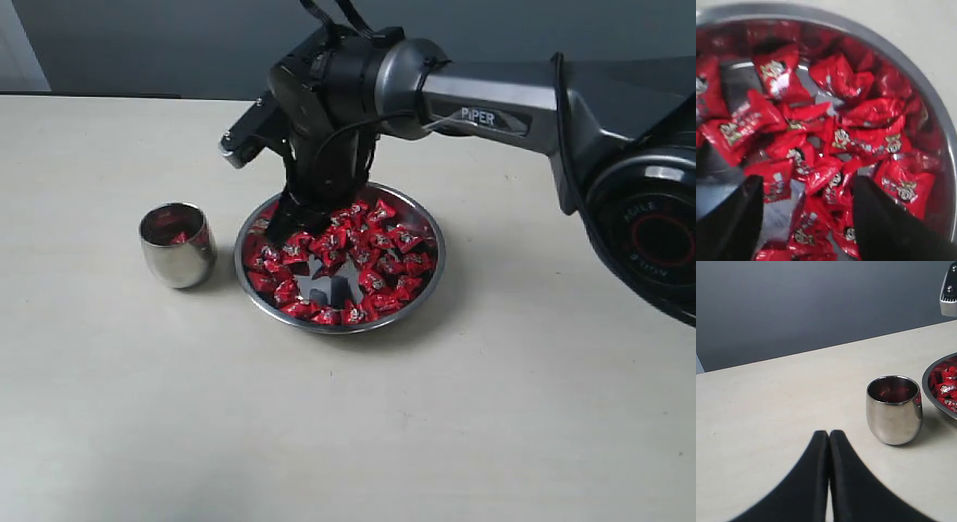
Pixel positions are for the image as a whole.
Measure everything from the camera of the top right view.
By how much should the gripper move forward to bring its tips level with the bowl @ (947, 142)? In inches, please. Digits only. 2.1
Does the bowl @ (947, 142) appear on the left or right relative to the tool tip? right
